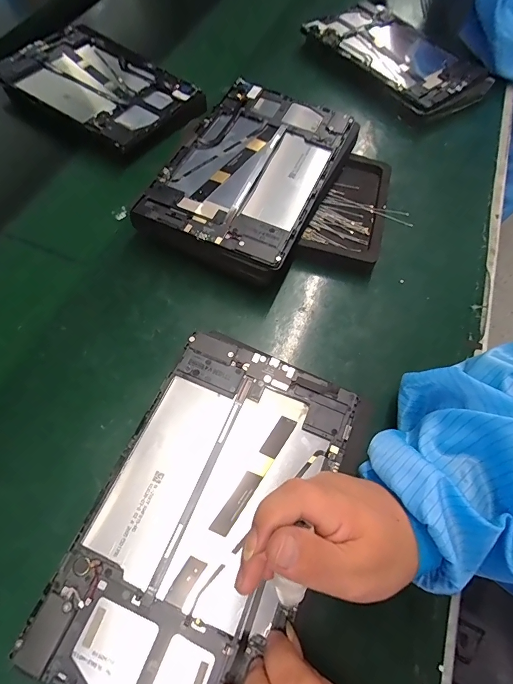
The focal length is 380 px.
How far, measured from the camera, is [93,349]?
336 mm

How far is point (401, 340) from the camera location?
0.36 metres

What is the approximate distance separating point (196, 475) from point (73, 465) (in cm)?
10.3

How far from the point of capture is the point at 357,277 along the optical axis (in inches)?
15.38

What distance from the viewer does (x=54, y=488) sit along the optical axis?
28.5 cm

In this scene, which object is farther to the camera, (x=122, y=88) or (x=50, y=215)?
(x=122, y=88)

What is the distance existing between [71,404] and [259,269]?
19.9 cm

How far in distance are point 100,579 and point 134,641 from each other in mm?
41

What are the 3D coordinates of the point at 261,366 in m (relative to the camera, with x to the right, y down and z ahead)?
(0.004, 0.020, 0.309)

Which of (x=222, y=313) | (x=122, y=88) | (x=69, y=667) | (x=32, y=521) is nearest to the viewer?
(x=69, y=667)

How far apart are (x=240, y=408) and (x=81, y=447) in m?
0.13

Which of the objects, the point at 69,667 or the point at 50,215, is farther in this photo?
the point at 50,215

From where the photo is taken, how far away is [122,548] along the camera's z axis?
24.9cm

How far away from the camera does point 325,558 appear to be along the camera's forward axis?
18.0cm

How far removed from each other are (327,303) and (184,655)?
0.966 ft

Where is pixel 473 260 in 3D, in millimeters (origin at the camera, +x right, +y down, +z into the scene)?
(235, -88, 405)

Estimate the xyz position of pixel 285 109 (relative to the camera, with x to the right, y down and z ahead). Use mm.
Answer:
(33, -272, 439)

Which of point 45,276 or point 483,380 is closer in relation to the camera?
point 483,380

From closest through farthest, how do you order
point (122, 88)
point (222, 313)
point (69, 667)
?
point (69, 667) → point (222, 313) → point (122, 88)

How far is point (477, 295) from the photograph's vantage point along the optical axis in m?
0.39

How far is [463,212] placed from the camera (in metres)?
0.45

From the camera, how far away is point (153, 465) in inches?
10.78

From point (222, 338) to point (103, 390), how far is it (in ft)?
0.36
